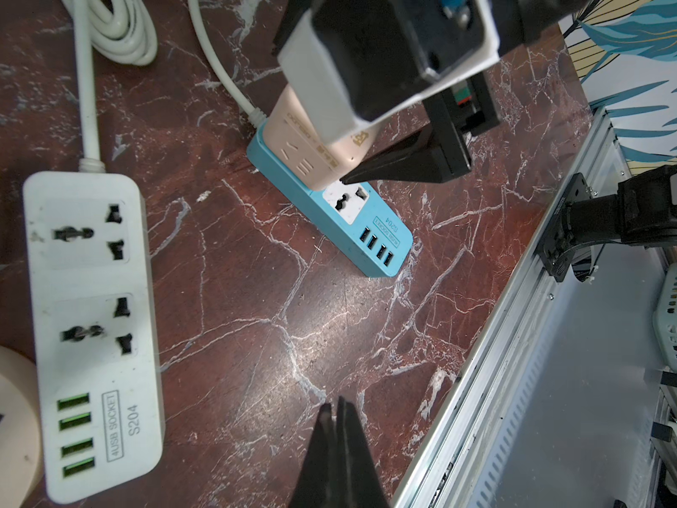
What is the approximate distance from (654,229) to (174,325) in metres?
0.542

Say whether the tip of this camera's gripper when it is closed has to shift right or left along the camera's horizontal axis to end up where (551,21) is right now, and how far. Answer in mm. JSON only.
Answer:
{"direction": "right", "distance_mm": 92}

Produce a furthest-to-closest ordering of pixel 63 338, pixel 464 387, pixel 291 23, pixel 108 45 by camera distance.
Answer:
pixel 464 387 → pixel 108 45 → pixel 63 338 → pixel 291 23

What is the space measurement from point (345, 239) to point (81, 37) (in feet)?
0.664

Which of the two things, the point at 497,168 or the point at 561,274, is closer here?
the point at 497,168

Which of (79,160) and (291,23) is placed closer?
(291,23)

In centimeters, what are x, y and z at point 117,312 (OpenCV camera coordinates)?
(-12.3, 3.1, 15.6)

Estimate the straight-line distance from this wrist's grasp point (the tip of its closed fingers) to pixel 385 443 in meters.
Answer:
0.221

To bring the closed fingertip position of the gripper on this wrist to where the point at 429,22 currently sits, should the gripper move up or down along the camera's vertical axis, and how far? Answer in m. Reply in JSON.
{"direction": "up", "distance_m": 0.108}

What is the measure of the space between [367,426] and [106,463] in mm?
196

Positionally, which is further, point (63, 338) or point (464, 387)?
point (464, 387)

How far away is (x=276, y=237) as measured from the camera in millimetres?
235

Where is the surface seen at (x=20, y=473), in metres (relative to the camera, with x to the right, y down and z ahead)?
(-0.152, 0.098, 0.134)

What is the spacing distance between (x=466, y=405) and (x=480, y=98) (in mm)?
316

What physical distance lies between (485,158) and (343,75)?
377 millimetres

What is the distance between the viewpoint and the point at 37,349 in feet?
0.459

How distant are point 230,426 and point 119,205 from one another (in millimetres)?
159

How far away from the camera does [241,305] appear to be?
0.715 feet

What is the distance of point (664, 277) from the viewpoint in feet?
2.237

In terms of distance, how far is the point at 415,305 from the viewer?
0.306 meters

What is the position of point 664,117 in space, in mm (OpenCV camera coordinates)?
(637, -251, 560)

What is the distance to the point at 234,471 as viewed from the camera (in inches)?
8.17

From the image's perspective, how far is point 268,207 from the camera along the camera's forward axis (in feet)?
0.766

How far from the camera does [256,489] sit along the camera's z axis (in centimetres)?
21.4

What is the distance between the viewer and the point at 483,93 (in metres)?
0.133

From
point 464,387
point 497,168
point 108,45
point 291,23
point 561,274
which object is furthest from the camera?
point 561,274

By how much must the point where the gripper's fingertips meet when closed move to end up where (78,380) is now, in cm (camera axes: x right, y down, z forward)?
(-13.5, 1.1, 5.1)
